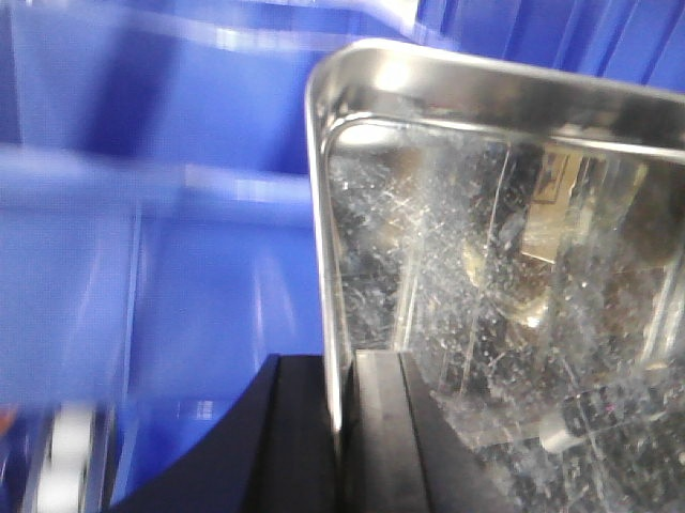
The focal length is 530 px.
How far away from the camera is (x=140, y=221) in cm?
25.8

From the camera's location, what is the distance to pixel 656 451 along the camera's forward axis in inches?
7.75

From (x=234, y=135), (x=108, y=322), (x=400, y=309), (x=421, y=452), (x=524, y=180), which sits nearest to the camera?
(x=421, y=452)

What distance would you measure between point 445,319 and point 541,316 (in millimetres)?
44

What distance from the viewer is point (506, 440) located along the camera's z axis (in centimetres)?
18.8

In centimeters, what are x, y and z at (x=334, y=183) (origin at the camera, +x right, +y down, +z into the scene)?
(0.2, -2.0, 20.3)

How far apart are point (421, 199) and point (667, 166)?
0.449ft

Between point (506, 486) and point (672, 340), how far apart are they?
0.385 feet

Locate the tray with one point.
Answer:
(503, 267)

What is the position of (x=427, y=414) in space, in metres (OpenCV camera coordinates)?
(0.017, 0.031, 0.090)

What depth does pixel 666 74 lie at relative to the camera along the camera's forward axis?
0.576 m

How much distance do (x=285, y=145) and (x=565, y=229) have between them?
1.311ft

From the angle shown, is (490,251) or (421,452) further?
(490,251)

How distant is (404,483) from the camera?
73mm

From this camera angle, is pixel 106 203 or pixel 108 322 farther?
pixel 108 322

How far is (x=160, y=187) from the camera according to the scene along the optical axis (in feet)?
0.820

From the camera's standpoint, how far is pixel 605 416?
20.2 centimetres

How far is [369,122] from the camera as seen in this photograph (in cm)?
21.9
